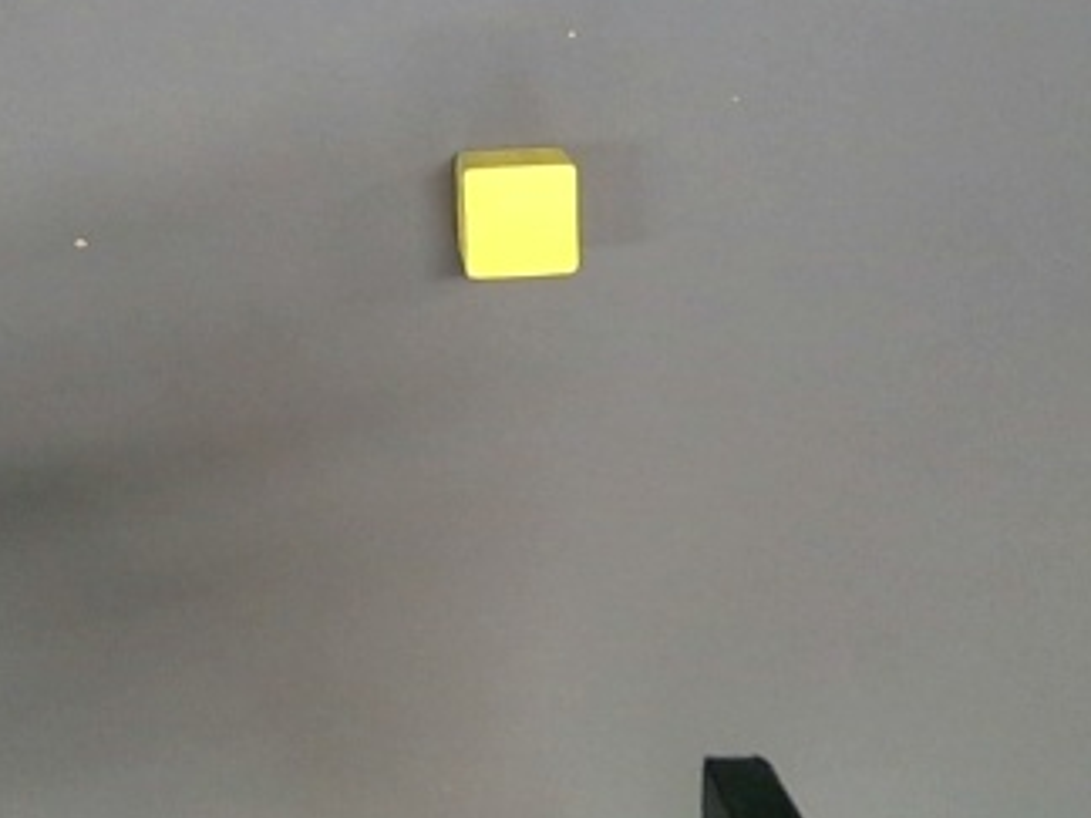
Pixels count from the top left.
Q1. From this photo, how wide is the yellow block @ 513,190?
A1. 5.1cm

Q2. Need depth of the yellow block @ 513,190 from the camera.
A2. 56.3cm

